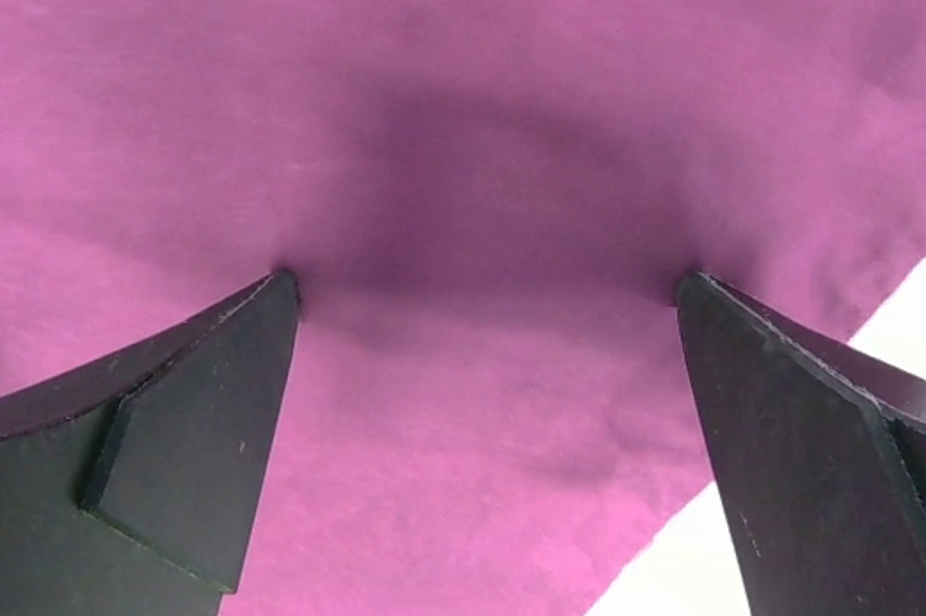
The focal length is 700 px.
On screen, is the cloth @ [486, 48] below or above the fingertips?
The cloth @ [486, 48] appears above the fingertips in the photo.
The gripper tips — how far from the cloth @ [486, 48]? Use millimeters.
It's 53 millimeters.
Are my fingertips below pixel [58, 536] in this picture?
No.
